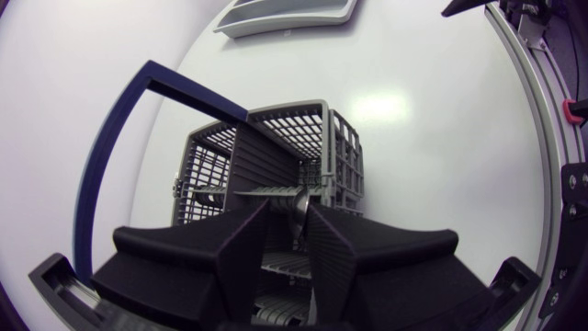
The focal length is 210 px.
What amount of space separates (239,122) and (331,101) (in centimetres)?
15.1

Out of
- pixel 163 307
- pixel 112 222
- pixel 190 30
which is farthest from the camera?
pixel 190 30

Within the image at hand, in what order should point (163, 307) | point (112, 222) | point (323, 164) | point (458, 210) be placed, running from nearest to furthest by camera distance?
1. point (163, 307)
2. point (323, 164)
3. point (458, 210)
4. point (112, 222)

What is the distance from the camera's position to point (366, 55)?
26.2 cm

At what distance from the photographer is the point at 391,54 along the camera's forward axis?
24.1cm

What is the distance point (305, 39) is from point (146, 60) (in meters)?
0.572

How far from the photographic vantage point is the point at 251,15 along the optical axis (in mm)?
453

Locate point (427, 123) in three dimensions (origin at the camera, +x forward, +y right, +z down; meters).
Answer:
(0.192, 0.159, -0.030)

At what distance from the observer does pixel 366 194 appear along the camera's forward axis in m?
0.206

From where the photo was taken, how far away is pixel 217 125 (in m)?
0.180

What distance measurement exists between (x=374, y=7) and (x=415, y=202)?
327 millimetres

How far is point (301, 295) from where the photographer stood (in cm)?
16.1

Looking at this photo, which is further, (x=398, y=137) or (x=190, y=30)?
(x=190, y=30)

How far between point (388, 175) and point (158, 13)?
884 mm

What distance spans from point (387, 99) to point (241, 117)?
0.177 meters

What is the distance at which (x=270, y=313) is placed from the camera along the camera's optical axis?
121 millimetres

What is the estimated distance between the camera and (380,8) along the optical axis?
276mm

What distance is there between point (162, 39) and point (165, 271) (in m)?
0.832

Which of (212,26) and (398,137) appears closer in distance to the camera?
(398,137)

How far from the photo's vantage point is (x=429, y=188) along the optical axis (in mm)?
172

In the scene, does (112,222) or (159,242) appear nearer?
(159,242)

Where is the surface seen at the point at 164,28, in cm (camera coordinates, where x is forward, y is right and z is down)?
(59.7, -46.0, -46.6)

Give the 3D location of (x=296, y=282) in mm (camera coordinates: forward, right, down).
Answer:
(194, 12, 144)
